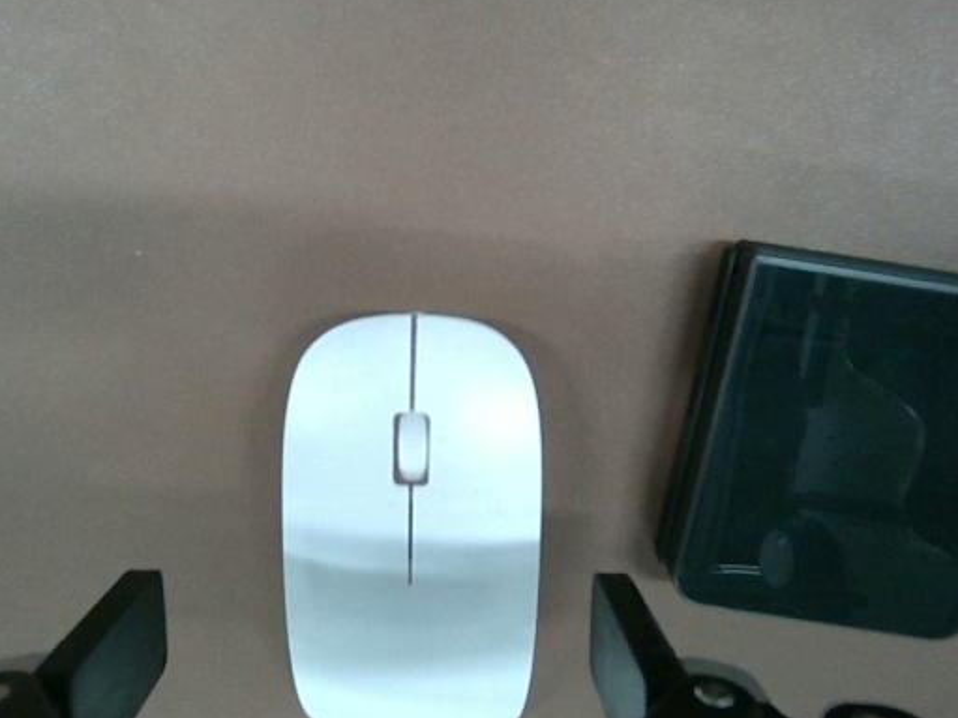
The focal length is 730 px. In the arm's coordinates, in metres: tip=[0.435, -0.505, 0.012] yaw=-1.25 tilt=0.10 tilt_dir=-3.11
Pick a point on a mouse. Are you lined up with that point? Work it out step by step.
Mouse: pixel (413, 527)
Where the gripper would land: (378, 616)
Gap right in the image ≈ 0.009 m
Gap up in the image ≈ 0.024 m
Image right, in the arm's axes = (cos(yaw), sin(yaw)) = (cos(-1.25), sin(-1.25)) = (0.315, -0.949)
Image up, in the arm's axes = (-sin(yaw), cos(yaw)) = (0.949, 0.315)
Move = gap right × image right + gap up × image up = 0.009 × (0.315, -0.949) + 0.024 × (0.949, 0.315) = (0.026, -0.001) m
Goal = tip + move = (0.435, -0.505) + (0.026, -0.001) = (0.461, -0.506) m
Distance to move = √(0.026² + (-0.001)²) = 0.026 m
Lined up (within 0.02 m)? 0.026 ≥ 0.02, so no
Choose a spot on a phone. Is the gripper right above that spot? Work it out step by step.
Phone: pixel (840, 439)
Where the gripper would land: (378, 616)
Gap right in the image ≈ 0.103 m
Gap up in the image ≈ 0.038 m
Image right, in the arm's axes = (cos(yaw), sin(yaw)) = (cos(-1.25), sin(-1.25)) = (0.315, -0.949)
Image up, in the arm's axes = (-sin(yaw), cos(yaw)) = (0.949, 0.315)
Move = gap right × image right + gap up × image up = 0.103 × (0.315, -0.949) + 0.038 × (0.949, 0.315) = (0.069, -0.086) m
Goal = tip + move = (0.435, -0.505) + (0.069, -0.086) = (0.504, -0.591) m
Distance to move = √(0.069² + (-0.086)²) = 0.110 m
Lined up (within 0.02 m)? 0.110 ≥ 0.02, so no
